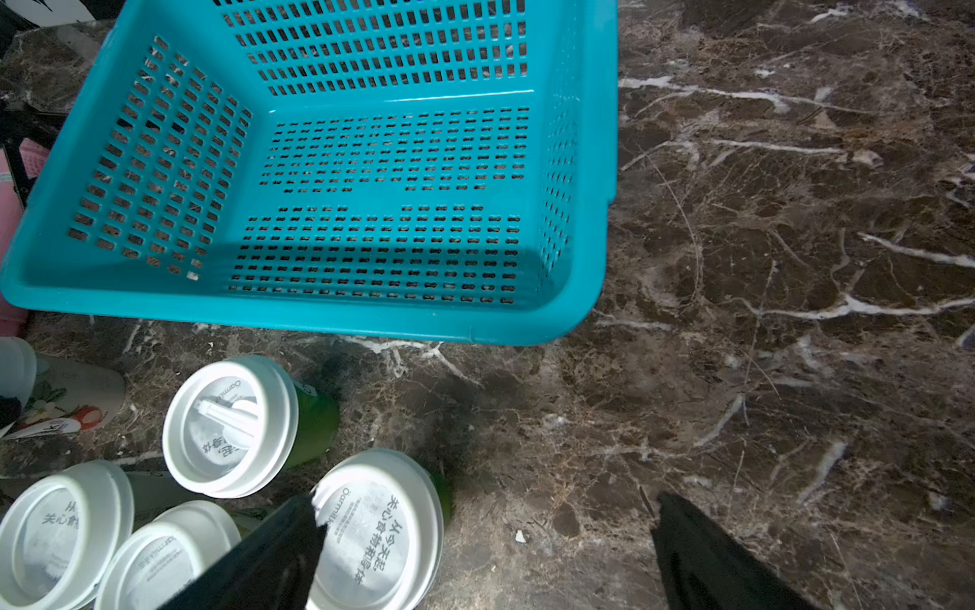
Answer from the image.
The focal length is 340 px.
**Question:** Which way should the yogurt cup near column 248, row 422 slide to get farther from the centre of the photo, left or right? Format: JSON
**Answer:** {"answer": "left"}

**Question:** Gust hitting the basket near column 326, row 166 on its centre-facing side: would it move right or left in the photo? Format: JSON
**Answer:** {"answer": "left"}

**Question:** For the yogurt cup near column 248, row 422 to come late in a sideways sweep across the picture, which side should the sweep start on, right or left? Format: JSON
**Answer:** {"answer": "right"}

